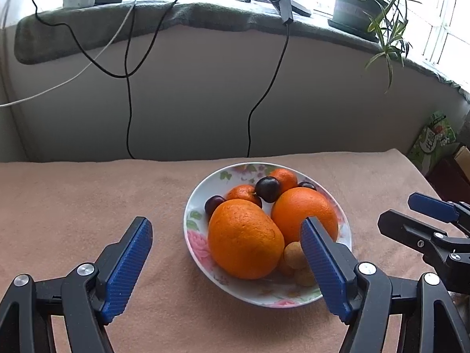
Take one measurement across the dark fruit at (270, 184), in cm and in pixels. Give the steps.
Real span ≈ 2.5 cm
Edges: (261, 197), (276, 178)
Span in pixels = √((276 − 261)² + (197 − 178)²) = 24 px
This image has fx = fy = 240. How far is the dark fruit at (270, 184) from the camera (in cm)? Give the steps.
Distance = focal length × real span / span in pixels = 240 × 2.5 / 24 = 25.0 cm
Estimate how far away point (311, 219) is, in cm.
10.9
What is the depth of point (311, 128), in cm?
53.9
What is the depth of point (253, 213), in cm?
19.2
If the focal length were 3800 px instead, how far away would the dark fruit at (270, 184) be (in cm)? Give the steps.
Distance = focal length × real span / span in pixels = 3800 × 2.5 / 24 = 395.8 cm
